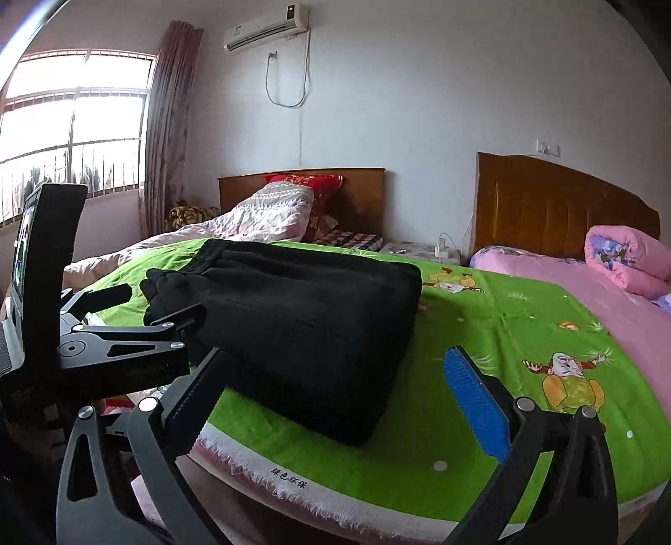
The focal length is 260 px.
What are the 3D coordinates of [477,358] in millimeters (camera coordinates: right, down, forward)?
(153, 87, 242)

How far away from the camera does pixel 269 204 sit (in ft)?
4.881

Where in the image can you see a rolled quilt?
(625,260)

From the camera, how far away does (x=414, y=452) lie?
0.144 metres

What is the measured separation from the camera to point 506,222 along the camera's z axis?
1.271 m

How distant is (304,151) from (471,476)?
2002mm

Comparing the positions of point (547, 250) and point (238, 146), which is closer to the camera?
point (547, 250)

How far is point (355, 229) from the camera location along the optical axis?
177.6cm

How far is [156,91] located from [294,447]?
2714 mm

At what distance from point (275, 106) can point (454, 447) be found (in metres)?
2.248

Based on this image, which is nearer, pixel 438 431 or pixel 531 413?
pixel 531 413

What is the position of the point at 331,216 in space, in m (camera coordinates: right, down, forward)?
(-0.039, -0.436, 1.795)

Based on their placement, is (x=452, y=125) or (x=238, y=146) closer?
(x=452, y=125)

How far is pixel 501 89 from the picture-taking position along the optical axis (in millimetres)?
1110

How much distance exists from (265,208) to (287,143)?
2.294 feet

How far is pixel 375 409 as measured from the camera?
15.1 cm

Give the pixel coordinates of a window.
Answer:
(71, 125)

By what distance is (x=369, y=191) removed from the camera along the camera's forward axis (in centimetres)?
166.1

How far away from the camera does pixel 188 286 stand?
24.3 centimetres
